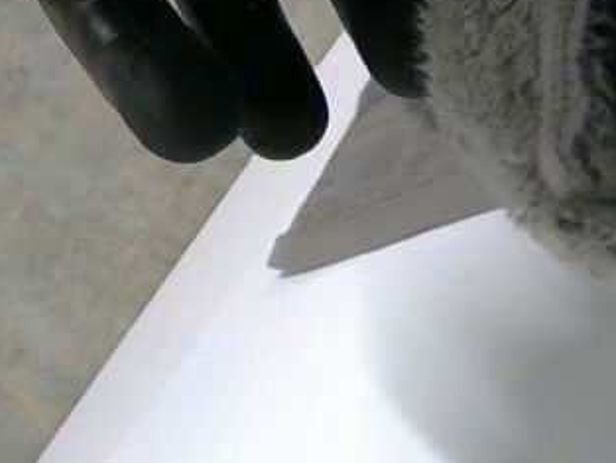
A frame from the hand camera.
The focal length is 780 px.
the point at (x=20, y=408) range from camera (cm) = 62.0
the point at (x=111, y=272) to the point at (x=61, y=333) straight line (cm) = 5.7
depth at the point at (x=111, y=272) (cm) = 61.6
lens-to-point at (x=245, y=176) distance (cm) = 60.6
depth to the point at (x=252, y=166) (cm) = 60.5
closer one (the point at (x=61, y=333), the point at (x=345, y=330)) = point at (x=345, y=330)
